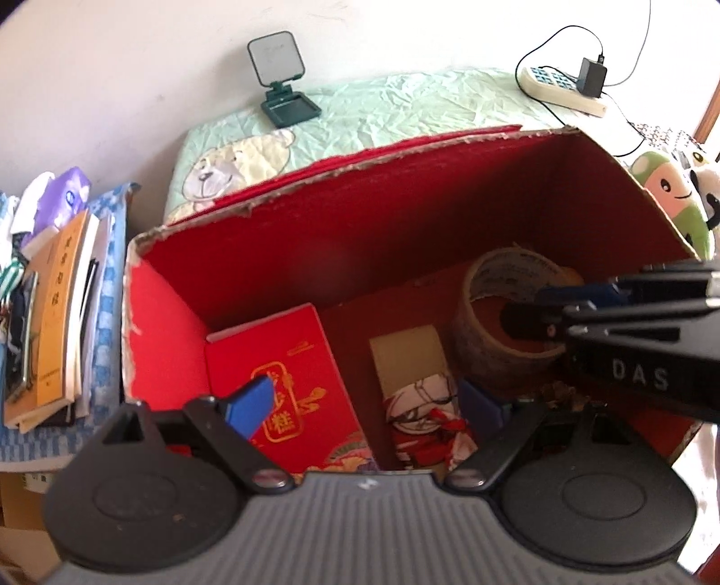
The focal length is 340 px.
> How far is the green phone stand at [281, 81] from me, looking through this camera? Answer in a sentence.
The green phone stand at [281, 81] appears at a camera distance of 382 mm.
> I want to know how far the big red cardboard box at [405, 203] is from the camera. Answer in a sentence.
Relative to the camera, the big red cardboard box at [405, 203] sits at a depth of 188 mm.
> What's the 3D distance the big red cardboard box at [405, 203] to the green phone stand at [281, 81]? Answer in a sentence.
The big red cardboard box at [405, 203] and the green phone stand at [281, 81] sit about 346 mm from each other.
